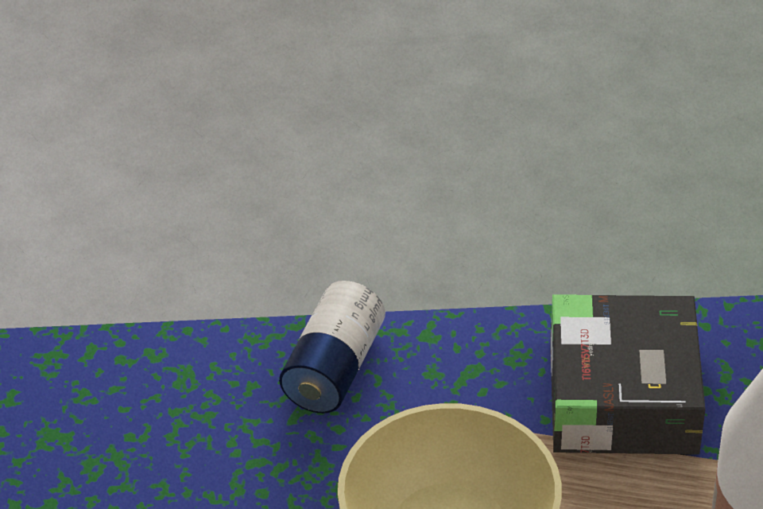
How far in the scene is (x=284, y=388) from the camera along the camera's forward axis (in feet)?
3.397

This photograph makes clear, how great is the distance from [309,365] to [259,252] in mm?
1286

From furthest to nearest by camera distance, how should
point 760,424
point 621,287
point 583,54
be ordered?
point 583,54
point 621,287
point 760,424

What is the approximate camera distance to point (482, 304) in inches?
88.03

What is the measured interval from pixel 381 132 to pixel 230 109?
0.181m

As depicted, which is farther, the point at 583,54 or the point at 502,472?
the point at 583,54

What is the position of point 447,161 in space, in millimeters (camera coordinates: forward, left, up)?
(2396, -74, 105)

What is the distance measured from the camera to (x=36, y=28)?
2.586 metres

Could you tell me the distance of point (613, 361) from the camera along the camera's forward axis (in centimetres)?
101.4

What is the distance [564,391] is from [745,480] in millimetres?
182

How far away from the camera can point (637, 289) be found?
224.6 centimetres

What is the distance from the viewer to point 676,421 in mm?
998

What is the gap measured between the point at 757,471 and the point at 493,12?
1.806 metres

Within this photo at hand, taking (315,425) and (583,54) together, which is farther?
(583,54)

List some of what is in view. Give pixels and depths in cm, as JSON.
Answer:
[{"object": "box", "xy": [625, 374], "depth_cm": 100.7}]

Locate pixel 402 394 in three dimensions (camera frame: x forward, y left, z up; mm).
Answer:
(1048, -10, -69)

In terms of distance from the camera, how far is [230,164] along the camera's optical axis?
240.2cm

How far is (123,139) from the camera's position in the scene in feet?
7.992
